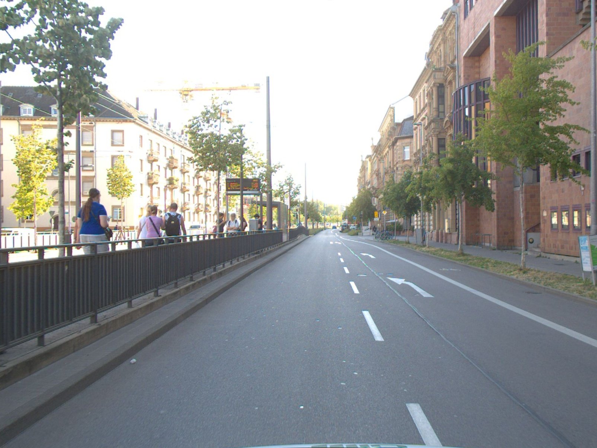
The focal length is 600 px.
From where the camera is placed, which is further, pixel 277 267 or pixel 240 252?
pixel 277 267

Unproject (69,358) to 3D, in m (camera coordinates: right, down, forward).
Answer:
(-2.39, 1.33, 6.41)

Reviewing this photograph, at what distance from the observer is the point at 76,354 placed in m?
6.65

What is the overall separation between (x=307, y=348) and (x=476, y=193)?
24.4 meters

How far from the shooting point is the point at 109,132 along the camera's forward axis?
80808 millimetres

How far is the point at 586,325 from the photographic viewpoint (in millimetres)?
9799

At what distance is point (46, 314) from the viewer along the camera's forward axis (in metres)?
6.24

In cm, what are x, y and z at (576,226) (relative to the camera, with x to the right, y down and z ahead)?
(1084, 10, 2305)

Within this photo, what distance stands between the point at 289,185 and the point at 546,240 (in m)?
28.8

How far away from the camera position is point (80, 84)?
8.56 meters

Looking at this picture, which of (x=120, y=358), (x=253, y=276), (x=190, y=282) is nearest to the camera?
(x=120, y=358)

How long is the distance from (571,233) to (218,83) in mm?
14627

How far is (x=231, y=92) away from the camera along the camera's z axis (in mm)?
20704

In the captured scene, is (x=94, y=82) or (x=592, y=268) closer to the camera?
(x=94, y=82)

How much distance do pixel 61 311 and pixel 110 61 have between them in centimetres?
353

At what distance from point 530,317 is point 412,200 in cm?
3907

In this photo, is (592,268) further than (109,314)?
Yes

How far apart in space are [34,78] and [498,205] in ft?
97.9

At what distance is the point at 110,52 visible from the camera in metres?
8.59

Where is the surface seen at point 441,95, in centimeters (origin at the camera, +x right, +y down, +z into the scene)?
(1163, -999, 4841)

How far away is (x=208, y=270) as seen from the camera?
630 inches

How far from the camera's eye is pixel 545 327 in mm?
9542

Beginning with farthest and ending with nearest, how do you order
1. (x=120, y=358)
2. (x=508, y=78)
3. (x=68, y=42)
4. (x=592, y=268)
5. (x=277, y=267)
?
(x=277, y=267) → (x=508, y=78) → (x=592, y=268) → (x=68, y=42) → (x=120, y=358)
